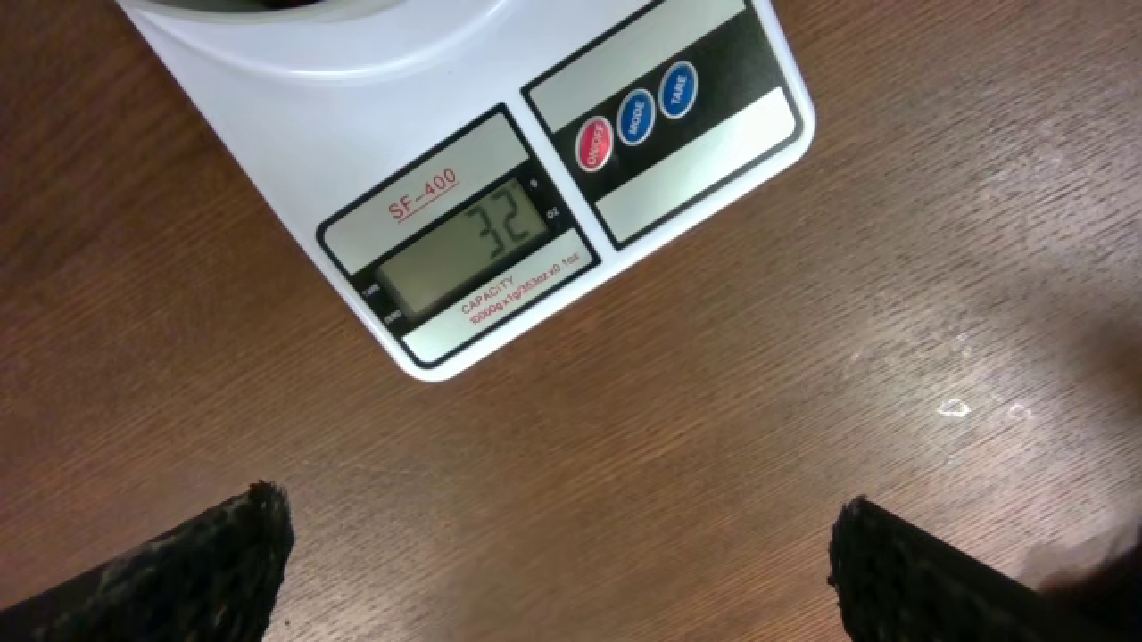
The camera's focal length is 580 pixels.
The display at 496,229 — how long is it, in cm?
5.1 centimetres
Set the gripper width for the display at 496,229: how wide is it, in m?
0.018 metres
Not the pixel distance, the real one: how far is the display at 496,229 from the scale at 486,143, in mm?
25 millimetres
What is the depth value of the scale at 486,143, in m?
0.168 metres
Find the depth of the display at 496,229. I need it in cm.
17.7 centimetres
